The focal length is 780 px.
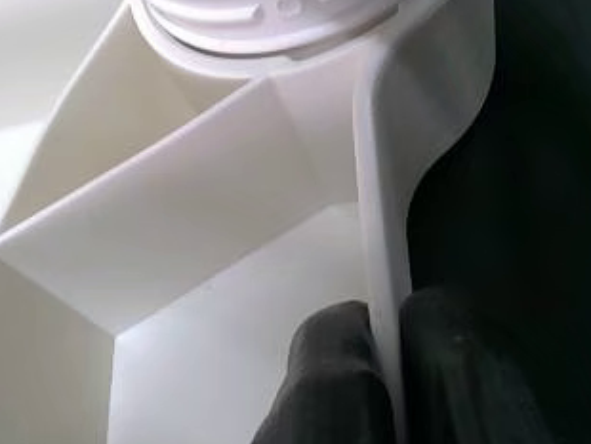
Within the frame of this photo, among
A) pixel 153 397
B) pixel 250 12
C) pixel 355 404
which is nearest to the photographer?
pixel 355 404

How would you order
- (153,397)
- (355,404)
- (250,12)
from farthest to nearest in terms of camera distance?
(153,397)
(250,12)
(355,404)

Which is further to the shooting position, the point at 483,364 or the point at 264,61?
the point at 264,61

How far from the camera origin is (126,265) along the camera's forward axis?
0.456ft

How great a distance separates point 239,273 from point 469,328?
2.91 inches

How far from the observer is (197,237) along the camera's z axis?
0.138 metres

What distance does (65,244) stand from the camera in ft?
0.432

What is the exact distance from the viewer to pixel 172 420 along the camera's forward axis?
0.444 feet

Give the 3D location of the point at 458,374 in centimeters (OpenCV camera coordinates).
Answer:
(1.5, 1.4, 7.0)

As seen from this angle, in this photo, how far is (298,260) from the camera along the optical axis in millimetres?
140

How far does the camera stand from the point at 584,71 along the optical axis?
0.135 meters

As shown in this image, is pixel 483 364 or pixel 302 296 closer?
pixel 483 364

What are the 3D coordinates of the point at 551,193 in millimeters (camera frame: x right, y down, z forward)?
(42, -5, 126)

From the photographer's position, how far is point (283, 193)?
5.35 inches

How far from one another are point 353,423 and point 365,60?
59mm

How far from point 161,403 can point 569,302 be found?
7.3cm

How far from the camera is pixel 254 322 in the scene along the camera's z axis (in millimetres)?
138

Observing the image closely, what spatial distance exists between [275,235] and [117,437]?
47mm

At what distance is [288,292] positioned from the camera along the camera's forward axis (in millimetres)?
138

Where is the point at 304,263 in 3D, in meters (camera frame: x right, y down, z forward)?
(0.002, 0.008, 0.139)

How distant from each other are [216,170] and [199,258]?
2.3 centimetres

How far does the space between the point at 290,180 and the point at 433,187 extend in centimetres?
2.5
